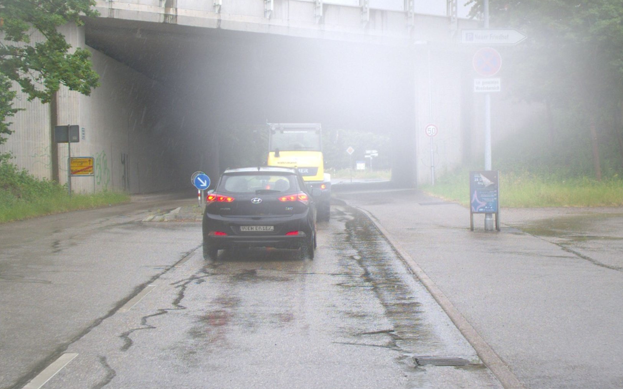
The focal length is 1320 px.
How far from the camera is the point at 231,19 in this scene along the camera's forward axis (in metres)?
56.1

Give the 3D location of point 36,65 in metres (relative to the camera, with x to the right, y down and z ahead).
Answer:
(-9.00, -4.19, 43.02)

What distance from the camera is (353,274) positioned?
1784 centimetres

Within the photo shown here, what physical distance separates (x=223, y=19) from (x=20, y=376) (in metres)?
47.6

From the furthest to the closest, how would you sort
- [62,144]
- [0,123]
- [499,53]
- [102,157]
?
1. [62,144]
2. [102,157]
3. [0,123]
4. [499,53]

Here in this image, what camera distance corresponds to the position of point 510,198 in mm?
42198

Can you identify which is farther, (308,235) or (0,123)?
(0,123)

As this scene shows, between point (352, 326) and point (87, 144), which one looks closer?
point (352, 326)

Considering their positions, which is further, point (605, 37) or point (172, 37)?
point (172, 37)

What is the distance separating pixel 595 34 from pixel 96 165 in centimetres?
1939

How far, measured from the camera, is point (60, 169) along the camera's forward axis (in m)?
53.0

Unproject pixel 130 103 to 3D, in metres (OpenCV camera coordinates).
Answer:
(-8.58, -4.30, 62.45)

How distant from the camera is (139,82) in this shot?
6457 centimetres

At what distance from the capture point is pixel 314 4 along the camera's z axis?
5820 cm

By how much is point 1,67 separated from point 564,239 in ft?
62.2

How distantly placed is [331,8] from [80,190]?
15.2 meters

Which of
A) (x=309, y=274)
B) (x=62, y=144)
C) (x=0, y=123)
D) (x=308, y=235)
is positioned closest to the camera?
(x=309, y=274)

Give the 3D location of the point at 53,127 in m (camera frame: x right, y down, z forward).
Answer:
(-10.37, -2.70, 52.92)

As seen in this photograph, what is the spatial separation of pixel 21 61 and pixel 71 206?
16.8 feet

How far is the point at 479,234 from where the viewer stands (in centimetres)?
2758

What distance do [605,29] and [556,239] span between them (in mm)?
21881

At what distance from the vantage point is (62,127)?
2088 inches

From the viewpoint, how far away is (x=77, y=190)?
166 ft
